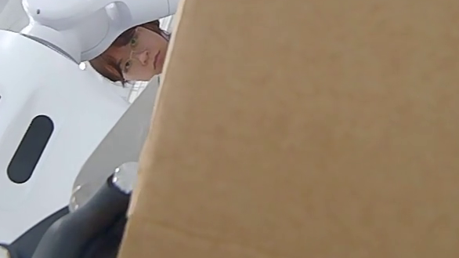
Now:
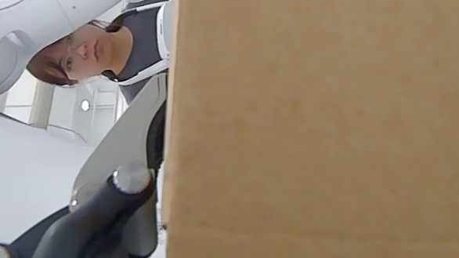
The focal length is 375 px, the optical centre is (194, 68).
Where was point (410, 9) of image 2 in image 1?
moved
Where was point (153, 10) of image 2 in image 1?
hidden
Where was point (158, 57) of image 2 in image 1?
hidden
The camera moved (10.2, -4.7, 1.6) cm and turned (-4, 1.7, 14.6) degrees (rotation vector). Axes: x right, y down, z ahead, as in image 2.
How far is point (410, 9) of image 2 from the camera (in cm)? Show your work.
Same point in image 1: it moved, so can't triangulate
Estimated depth ~ 7.9 cm
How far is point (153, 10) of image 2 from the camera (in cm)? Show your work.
Same point in image 1: hidden, so can't triangulate
Estimated depth ~ 97.2 cm
